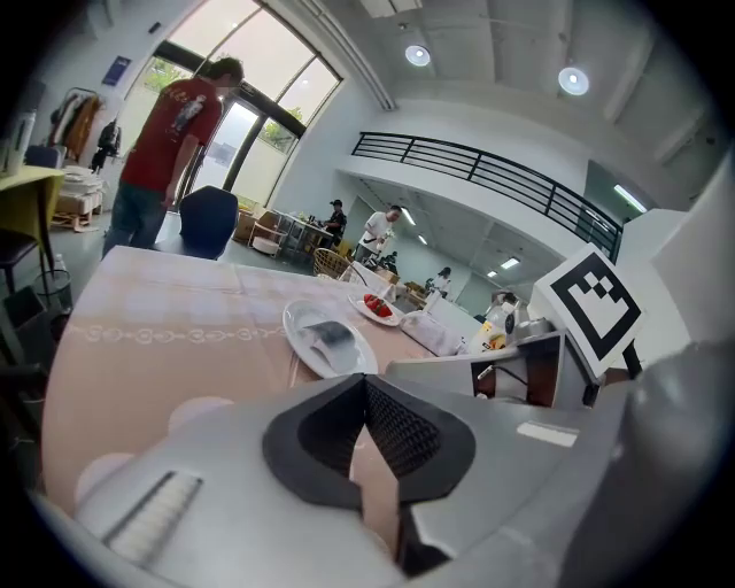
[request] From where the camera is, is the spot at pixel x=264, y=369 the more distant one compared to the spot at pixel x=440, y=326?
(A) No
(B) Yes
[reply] A
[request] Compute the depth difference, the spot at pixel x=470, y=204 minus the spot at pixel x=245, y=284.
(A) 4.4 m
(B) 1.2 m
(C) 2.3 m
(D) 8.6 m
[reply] C
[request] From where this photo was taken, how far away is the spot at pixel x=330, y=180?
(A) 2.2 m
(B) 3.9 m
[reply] B
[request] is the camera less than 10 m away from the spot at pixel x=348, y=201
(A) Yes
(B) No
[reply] A
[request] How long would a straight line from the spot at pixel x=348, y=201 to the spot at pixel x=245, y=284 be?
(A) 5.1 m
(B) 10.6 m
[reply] A
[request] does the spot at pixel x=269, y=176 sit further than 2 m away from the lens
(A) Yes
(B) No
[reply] A
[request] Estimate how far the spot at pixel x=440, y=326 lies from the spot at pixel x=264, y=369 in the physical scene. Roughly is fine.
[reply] 0.4 m
